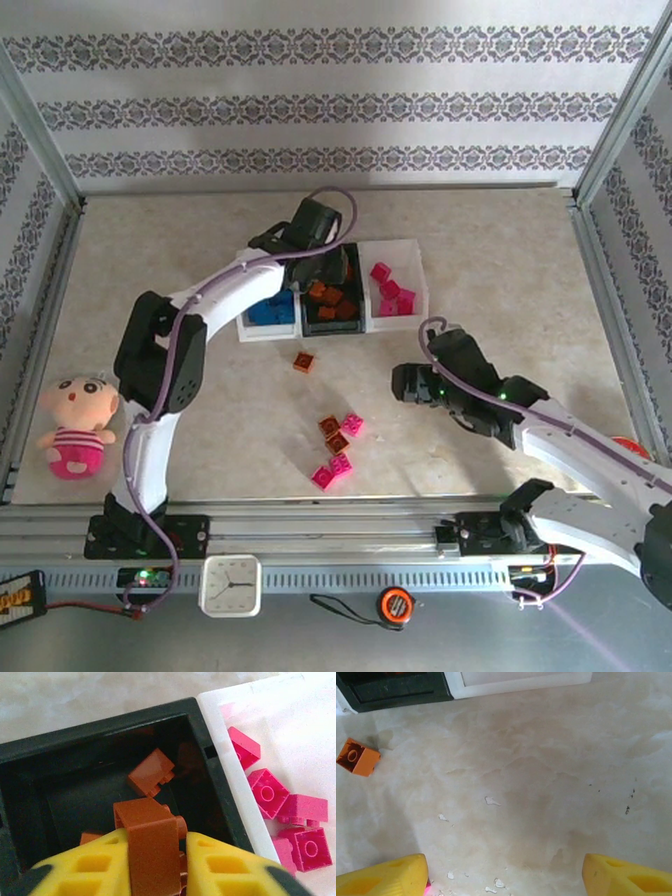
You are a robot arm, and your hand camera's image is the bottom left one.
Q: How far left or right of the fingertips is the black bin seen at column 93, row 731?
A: 3.4 cm left
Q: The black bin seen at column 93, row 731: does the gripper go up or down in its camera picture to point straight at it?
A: up
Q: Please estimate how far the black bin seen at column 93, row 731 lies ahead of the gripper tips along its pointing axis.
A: 4.1 cm
